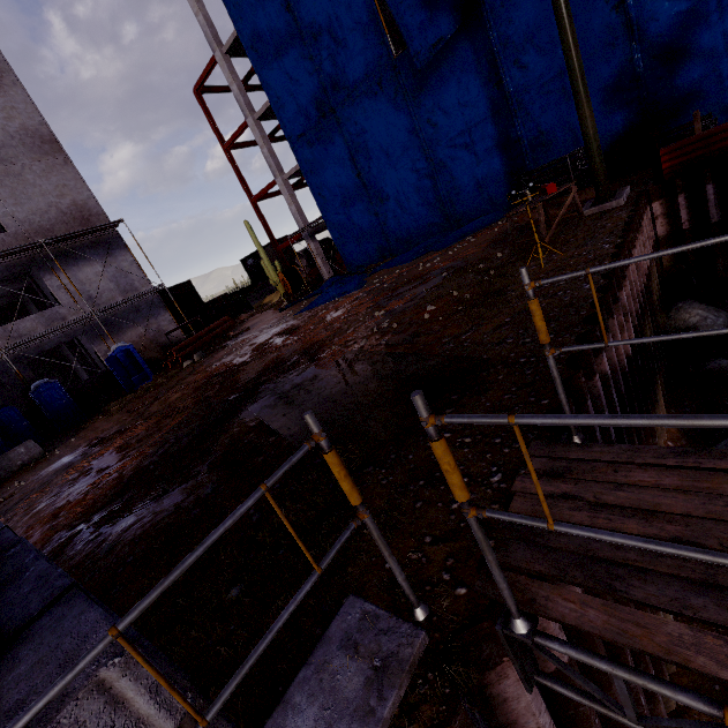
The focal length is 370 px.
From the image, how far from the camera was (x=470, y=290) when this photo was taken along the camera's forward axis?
8048mm

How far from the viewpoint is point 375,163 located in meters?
19.3

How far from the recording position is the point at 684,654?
152cm

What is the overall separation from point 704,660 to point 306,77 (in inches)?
953

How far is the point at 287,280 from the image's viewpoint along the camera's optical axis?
24.0m

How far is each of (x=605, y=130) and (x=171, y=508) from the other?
17809 millimetres

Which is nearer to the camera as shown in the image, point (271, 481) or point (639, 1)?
point (271, 481)

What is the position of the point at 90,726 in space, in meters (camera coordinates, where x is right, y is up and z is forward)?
(-0.93, -1.23, 1.25)

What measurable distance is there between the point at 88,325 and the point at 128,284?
3319 mm

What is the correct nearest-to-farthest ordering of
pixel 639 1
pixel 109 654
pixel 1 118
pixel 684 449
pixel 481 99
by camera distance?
1. pixel 109 654
2. pixel 684 449
3. pixel 639 1
4. pixel 481 99
5. pixel 1 118

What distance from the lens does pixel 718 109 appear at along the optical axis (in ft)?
38.6

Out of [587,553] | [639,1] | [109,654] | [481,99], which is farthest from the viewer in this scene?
[481,99]

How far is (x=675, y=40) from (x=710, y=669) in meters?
17.2

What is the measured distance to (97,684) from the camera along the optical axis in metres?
1.28

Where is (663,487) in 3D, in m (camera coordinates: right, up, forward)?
(1.77, -0.73, 2.19)

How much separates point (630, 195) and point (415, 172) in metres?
11.2

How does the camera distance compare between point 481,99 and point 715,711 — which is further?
point 481,99

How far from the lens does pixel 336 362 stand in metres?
7.47

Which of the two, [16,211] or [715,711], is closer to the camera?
[715,711]

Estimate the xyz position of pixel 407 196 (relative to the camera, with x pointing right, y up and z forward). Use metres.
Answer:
(2.28, 8.75, 19.27)

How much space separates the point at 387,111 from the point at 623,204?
42.7ft

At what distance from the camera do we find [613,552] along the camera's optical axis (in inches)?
78.1

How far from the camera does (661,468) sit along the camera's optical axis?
2.30 m
